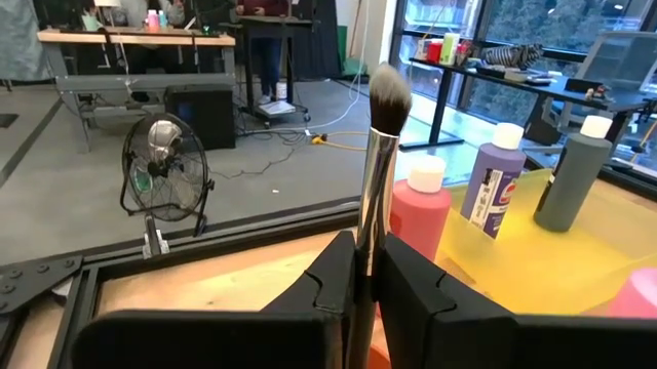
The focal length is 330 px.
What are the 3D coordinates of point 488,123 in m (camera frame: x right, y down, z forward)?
(1.871, -0.772, 3.954)

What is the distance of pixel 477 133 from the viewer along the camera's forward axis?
3590 millimetres

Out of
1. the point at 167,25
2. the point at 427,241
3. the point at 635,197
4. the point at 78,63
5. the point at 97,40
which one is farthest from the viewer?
the point at 167,25

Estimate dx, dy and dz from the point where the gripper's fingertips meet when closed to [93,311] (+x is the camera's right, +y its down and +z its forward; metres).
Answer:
(-0.228, 0.094, 0.192)

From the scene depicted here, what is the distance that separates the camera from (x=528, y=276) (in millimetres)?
393

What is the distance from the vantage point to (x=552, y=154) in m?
3.018

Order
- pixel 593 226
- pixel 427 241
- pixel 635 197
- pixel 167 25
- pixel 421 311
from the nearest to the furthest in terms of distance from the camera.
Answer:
pixel 421 311, pixel 427 241, pixel 593 226, pixel 635 197, pixel 167 25

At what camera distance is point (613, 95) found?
176.3 centimetres

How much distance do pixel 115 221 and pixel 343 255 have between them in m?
2.096

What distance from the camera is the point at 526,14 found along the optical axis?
3520 mm

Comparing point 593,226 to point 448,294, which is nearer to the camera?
point 448,294

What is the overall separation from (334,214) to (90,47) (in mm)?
2799

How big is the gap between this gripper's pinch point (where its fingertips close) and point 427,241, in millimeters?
180

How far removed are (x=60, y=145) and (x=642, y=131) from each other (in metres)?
4.063

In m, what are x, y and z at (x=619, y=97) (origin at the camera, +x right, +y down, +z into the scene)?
(1.529, -0.479, 1.746)

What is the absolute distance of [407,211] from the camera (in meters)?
0.263

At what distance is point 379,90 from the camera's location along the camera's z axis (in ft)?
0.232

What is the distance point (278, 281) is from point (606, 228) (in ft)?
1.486

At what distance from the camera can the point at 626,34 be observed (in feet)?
7.310

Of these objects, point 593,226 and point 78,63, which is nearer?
point 593,226

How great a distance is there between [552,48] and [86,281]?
419.7cm

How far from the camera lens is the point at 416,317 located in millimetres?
64

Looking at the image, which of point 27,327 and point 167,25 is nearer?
point 27,327

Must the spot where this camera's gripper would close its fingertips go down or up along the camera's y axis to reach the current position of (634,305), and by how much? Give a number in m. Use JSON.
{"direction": "down", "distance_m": 0.049}

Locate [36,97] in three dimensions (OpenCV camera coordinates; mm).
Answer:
(-3230, -988, 3598)

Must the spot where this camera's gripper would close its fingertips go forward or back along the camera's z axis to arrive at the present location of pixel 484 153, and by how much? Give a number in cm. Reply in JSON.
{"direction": "forward", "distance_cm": 25.8}

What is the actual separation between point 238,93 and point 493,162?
3.455 metres
